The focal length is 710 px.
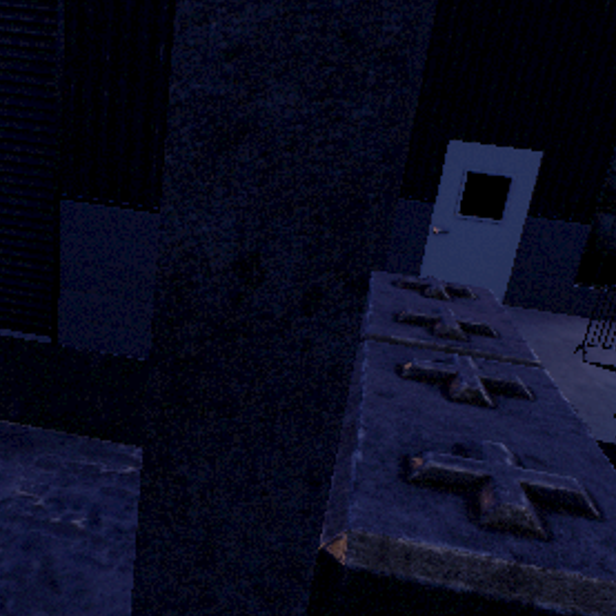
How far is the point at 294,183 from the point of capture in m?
0.83

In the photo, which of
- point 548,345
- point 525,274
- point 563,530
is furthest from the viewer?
point 525,274

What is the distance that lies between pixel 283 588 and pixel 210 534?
0.13 meters

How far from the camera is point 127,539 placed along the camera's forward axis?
20.1 feet

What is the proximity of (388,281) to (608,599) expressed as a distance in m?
3.58

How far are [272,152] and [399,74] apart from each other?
15 centimetres

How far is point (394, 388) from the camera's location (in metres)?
2.93

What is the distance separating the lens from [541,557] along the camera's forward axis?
180 cm

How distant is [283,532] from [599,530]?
4.60 feet

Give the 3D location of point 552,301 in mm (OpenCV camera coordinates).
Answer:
(4095, -2, 12781)

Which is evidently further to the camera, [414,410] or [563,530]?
[414,410]

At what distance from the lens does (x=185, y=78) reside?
0.81 meters

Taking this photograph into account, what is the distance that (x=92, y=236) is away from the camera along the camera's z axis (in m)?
7.06

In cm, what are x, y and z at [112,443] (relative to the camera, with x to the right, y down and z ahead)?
(-238, 166, 826)

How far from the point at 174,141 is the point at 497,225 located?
40.5ft

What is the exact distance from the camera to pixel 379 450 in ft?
7.53

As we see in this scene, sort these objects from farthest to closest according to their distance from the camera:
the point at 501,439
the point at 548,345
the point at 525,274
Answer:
the point at 525,274, the point at 548,345, the point at 501,439

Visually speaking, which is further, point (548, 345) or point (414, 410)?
point (548, 345)

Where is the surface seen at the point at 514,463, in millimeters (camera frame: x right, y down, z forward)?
(654, 512, 2308)

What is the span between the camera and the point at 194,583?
3.12 ft

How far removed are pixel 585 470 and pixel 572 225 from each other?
10782mm

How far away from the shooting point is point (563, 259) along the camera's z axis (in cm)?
1262

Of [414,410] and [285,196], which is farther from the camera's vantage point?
[414,410]
